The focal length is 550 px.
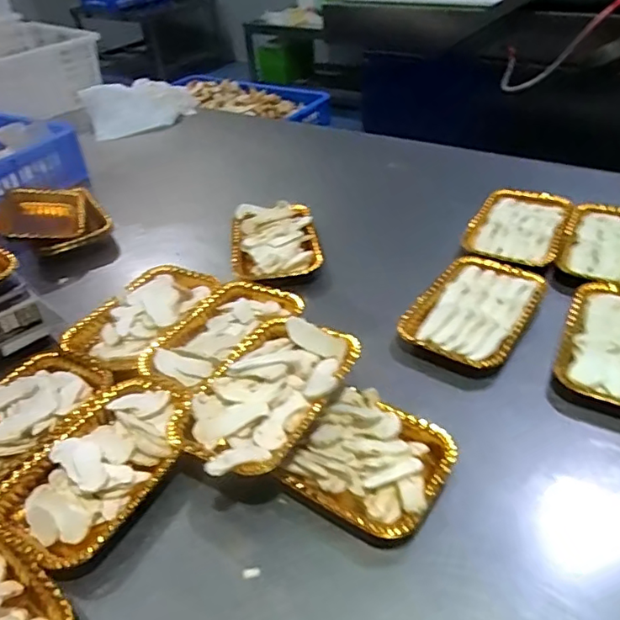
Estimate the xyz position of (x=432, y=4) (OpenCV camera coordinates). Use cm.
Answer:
(54.4, -135.2, 239.6)

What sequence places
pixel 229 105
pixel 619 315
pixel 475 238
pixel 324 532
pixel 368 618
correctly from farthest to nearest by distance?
pixel 229 105 → pixel 475 238 → pixel 619 315 → pixel 324 532 → pixel 368 618

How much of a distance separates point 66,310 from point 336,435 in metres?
0.450

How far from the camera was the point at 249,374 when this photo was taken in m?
0.529

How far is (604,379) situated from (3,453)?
57.9 centimetres

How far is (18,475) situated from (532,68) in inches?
75.66

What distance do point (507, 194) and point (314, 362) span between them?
48.2 centimetres

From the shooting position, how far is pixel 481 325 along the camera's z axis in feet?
2.008

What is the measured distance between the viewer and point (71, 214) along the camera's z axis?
94.5 cm

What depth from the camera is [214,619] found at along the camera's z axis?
0.412 metres

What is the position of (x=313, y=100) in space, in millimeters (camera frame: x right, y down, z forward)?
(10, -615, 1597)

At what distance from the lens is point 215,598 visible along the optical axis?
42.5 centimetres

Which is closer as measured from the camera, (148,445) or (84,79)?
(148,445)

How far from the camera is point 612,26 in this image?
1596 millimetres

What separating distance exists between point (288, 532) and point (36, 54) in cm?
129.7

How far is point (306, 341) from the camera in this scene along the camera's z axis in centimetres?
58.0

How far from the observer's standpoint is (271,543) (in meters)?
0.455

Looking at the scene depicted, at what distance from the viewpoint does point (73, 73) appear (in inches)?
52.29

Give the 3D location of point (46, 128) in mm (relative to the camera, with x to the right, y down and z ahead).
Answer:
(-466, -322, 970)

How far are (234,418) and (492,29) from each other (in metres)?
1.770

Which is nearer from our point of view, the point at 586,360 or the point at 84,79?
the point at 586,360

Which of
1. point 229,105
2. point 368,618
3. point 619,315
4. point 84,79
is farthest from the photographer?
point 229,105

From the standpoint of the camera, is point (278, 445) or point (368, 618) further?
point (278, 445)
